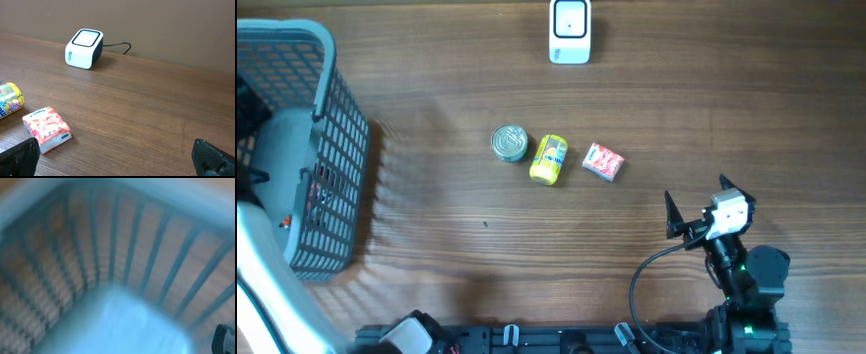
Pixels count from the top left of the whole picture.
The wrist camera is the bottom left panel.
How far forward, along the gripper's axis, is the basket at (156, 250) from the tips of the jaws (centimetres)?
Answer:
Estimated 20.6 cm.
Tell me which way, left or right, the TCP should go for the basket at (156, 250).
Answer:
Right, I think.
